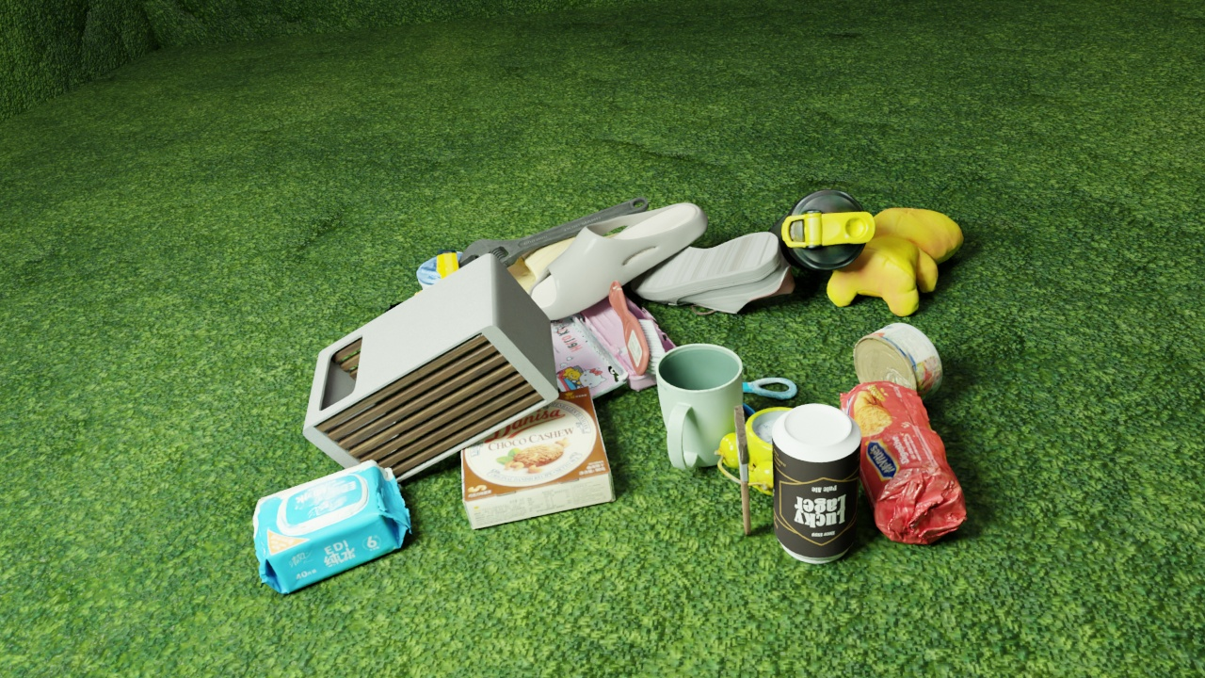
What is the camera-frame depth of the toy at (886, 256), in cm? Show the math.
Edges: (916, 208), (844, 306)
Actual size parallel to the image plane ~ 15.5 cm
Size in pixels = sqrt((916 - 844)**2 + (306 - 208)**2) = 122 px
Focal length ~ 860 px
Distance = focal length * actual size / size in pixels = 860 * 15.5 / 122 = 109.3 cm
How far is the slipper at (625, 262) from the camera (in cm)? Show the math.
Edges: (535, 302), (694, 203)
Actual size parallel to the image plane ~ 24.1 cm
Size in pixels = sqrt((694 - 535)**2 + (302 - 203)**2) = 187 px
Distance = focal length * actual size / size in pixels = 860 * 24.1 / 187 = 110.8 cm
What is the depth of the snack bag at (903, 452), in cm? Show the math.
Edges: (875, 381), (931, 543)
Actual size parallel to the image plane ~ 15.6 cm
Size in pixels = sqrt((931 - 875)**2 + (543 - 381)**2) = 171 px
Distance = focal length * actual size / size in pixels = 860 * 15.6 / 171 = 78.5 cm
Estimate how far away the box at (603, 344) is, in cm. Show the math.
Edges: (553, 345), (675, 345)
Actual size parallel to the image plane ~ 14.9 cm
Size in pixels = 675 - 553 = 122 px
Distance = focal length * actual size / size in pixels = 860 * 14.9 / 122 = 105.0 cm
